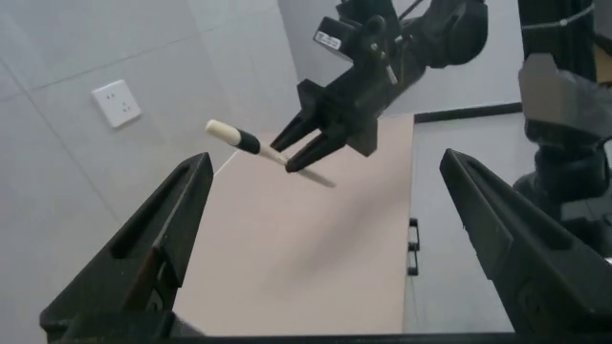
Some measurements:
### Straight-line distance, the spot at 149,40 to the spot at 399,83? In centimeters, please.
Around 59cm.

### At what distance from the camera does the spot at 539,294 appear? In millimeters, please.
I'd estimate 77mm.

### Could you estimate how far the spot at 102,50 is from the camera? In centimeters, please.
It's about 59cm away.

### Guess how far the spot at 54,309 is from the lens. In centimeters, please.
Somewhere near 7cm.

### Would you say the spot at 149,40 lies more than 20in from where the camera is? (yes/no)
Yes.

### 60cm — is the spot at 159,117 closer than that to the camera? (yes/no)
No.

